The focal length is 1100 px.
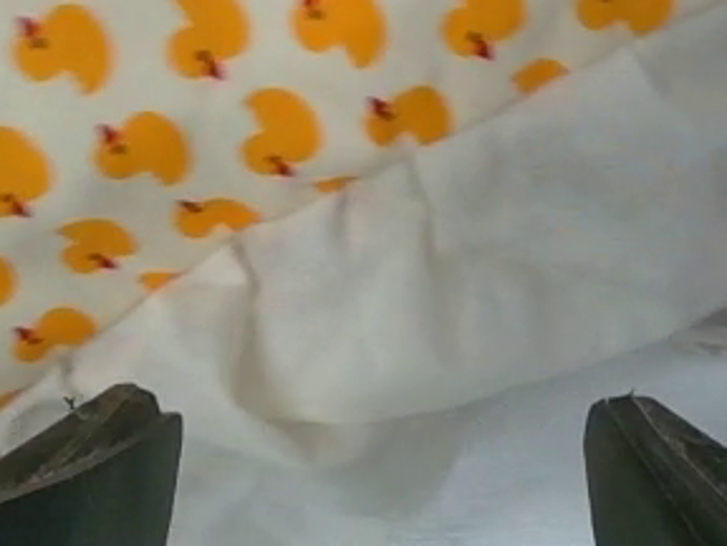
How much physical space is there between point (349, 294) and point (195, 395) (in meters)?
0.037

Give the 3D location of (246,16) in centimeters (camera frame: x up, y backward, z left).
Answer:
(4.3, -18.6, 2.0)

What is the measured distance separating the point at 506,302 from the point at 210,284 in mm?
56

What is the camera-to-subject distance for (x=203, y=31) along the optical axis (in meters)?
0.187

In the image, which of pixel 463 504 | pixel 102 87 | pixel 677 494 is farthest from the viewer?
pixel 463 504

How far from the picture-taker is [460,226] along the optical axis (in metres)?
0.197

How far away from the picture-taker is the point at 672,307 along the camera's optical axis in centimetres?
21.1

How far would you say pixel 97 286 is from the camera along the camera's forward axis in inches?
8.35

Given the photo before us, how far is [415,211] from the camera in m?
0.198

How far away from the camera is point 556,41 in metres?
0.187

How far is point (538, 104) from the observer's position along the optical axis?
0.192m

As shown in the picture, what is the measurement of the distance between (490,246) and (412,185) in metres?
0.018

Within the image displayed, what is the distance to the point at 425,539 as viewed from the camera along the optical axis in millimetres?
339

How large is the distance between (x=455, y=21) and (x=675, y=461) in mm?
97

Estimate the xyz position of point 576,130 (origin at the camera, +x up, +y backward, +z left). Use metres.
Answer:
(0.025, -0.191, -0.038)

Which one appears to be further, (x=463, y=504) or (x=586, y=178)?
(x=463, y=504)

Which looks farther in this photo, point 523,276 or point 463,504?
point 463,504

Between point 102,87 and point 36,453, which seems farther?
point 102,87

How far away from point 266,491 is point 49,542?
5.35 inches

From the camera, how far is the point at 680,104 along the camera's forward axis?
18.6cm

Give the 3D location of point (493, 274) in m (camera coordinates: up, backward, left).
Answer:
(0.000, -0.198, -0.024)

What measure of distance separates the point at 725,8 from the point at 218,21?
0.278 ft

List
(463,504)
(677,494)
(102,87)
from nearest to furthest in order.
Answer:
(677,494)
(102,87)
(463,504)
